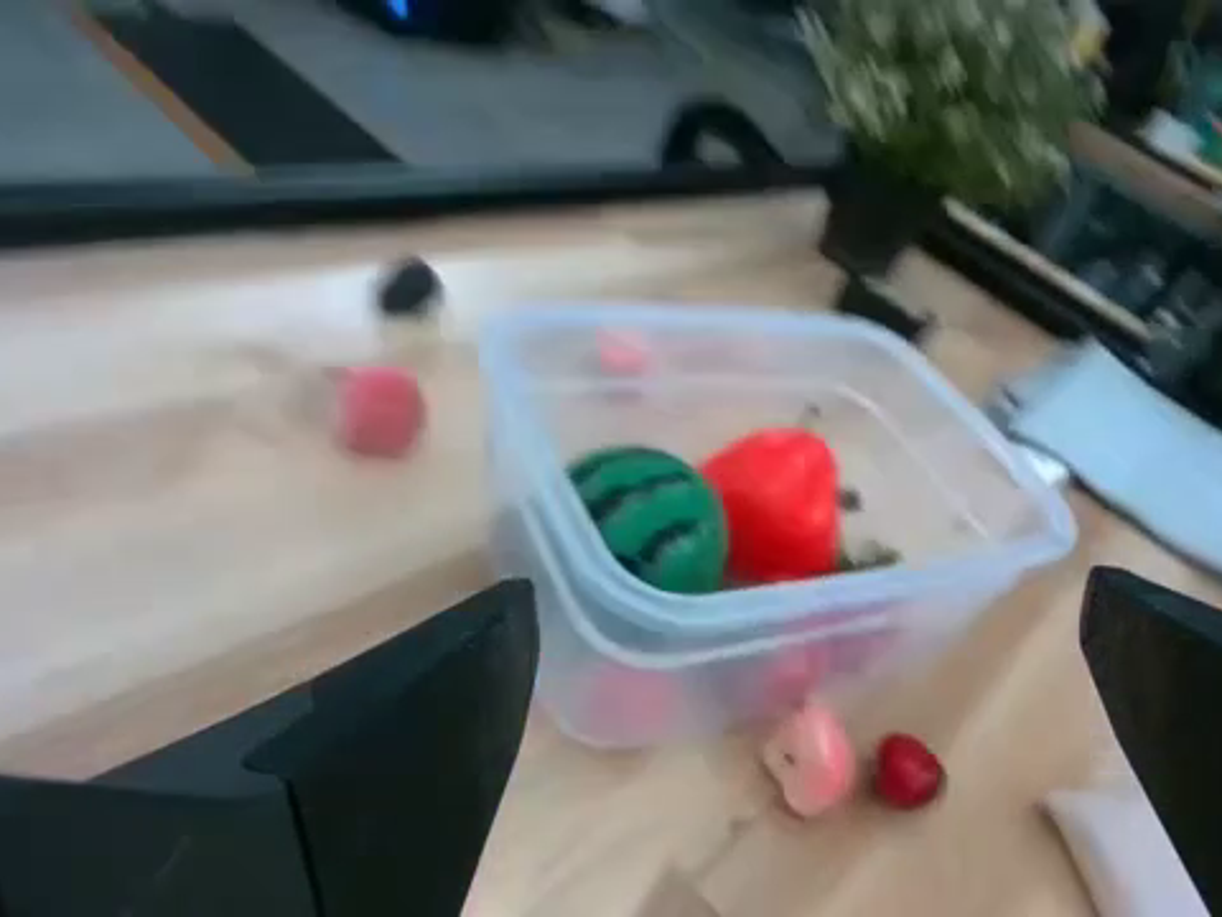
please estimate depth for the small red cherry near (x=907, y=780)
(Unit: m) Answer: 0.251 m.
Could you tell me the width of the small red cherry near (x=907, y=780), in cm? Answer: 2.1 cm.
